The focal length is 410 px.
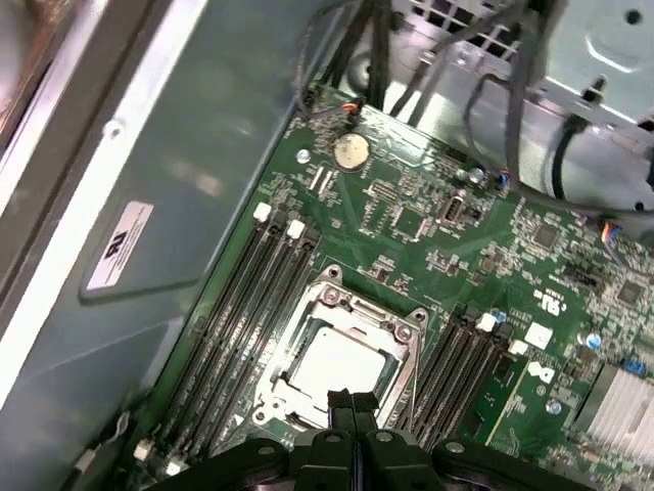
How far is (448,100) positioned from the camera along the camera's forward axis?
0.249 m

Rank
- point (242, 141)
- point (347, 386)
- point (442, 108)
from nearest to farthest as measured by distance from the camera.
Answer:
point (242, 141), point (347, 386), point (442, 108)

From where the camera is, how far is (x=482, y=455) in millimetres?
101

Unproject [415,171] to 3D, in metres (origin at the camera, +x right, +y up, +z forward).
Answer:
(0.051, 0.046, 0.235)

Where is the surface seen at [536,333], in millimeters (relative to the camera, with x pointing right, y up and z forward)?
(121, -48, 232)

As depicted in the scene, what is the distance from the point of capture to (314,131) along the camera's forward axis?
23.6 cm

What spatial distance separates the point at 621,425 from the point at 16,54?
416 mm

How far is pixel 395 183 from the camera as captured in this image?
23.5 cm

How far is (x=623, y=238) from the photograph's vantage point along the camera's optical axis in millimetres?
232

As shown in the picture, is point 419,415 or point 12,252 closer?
point 12,252

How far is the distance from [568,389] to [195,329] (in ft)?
0.719

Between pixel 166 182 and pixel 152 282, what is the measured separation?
0.049 m

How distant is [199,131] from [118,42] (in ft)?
0.178

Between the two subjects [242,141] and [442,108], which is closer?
[242,141]

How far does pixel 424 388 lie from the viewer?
231 millimetres

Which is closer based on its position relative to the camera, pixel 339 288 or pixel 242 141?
pixel 242 141

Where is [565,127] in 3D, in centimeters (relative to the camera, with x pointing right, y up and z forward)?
(14.5, 7.5, 24.4)

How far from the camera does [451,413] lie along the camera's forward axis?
9.03 inches

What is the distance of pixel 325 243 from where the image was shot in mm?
235

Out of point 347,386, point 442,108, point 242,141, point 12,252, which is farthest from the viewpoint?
point 442,108

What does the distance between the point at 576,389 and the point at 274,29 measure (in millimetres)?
247

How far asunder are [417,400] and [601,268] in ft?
0.430

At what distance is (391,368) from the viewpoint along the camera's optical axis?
0.230 m
